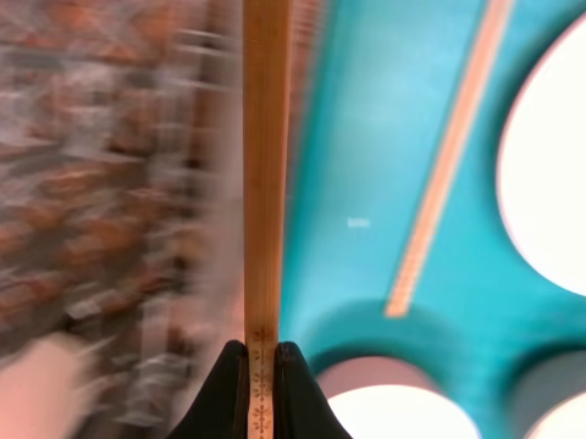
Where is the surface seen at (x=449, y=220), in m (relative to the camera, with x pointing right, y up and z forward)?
(0.100, 0.000, 0.263)

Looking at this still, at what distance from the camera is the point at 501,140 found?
9.72 inches

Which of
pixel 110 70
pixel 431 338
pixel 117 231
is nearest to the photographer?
pixel 110 70

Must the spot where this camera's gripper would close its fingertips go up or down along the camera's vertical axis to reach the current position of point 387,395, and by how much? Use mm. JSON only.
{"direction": "down", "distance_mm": 80}

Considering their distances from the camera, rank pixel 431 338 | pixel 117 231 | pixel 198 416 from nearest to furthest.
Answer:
pixel 198 416
pixel 117 231
pixel 431 338

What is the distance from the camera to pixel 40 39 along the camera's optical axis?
0.217 m

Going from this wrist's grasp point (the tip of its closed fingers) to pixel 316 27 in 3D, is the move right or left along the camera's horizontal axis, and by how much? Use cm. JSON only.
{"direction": "right", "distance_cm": 2.2}

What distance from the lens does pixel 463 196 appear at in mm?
258

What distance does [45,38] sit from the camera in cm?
21.7

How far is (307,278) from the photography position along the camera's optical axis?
27.8cm

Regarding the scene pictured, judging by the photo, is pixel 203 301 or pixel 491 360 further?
pixel 491 360

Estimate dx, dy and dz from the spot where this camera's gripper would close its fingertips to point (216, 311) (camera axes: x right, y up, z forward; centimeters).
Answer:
(-4.5, -3.1, 18.1)

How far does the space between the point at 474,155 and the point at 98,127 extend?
0.230m

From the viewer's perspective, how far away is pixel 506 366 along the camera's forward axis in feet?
0.985

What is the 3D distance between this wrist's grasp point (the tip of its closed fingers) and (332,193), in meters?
0.174

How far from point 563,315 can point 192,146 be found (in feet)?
0.900

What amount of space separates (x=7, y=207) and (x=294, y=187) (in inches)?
7.67

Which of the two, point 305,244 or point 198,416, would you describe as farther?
point 305,244

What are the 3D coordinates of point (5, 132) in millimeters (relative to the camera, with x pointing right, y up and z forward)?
(-182, 55, 235)

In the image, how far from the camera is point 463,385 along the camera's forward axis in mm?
307

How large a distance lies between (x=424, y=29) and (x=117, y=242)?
229 mm

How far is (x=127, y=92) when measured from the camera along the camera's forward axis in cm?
22.5

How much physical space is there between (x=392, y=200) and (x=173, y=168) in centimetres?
14.0

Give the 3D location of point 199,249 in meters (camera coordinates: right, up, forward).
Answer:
(-0.063, -0.020, 0.262)

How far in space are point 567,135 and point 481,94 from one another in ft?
0.175

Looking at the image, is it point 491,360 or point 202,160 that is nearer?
point 202,160

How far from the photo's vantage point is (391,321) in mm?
288
